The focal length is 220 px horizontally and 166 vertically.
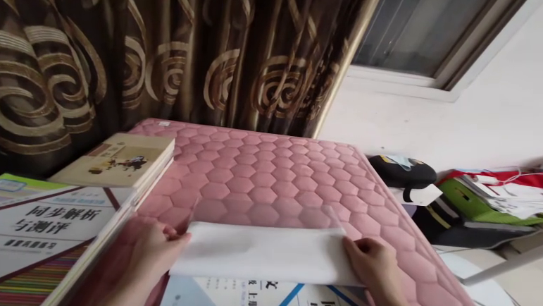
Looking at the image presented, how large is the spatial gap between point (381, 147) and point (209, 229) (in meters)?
1.003

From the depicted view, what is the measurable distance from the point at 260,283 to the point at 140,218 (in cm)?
26.4

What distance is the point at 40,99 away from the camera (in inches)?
13.27

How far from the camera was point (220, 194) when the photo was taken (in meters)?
0.515

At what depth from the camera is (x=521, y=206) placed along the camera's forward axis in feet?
3.740

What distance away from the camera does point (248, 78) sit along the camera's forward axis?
70.7 centimetres

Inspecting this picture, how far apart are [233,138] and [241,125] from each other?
13.2 centimetres

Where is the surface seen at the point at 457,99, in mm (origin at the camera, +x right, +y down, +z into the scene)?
(776, -303, 949)

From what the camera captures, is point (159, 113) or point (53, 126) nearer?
point (53, 126)

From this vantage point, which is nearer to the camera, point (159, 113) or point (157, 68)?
point (157, 68)

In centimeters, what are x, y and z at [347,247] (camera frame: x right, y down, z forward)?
(13.1, 21.7, 41.0)

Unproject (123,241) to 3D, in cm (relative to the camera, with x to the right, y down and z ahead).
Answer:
(-26.3, 20.5, 39.4)

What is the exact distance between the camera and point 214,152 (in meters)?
0.674

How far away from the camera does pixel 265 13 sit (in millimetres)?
563

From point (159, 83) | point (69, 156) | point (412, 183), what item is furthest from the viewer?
point (412, 183)

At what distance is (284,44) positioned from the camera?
63.9 centimetres

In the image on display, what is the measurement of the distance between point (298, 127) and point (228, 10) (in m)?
0.522

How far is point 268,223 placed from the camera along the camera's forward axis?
0.468m

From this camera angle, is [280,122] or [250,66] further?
[280,122]

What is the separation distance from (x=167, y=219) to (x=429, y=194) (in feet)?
3.799

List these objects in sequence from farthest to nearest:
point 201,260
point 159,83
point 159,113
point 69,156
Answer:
point 159,113 > point 159,83 > point 69,156 > point 201,260

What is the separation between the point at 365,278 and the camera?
35.8 cm

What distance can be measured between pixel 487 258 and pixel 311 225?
4.733 feet
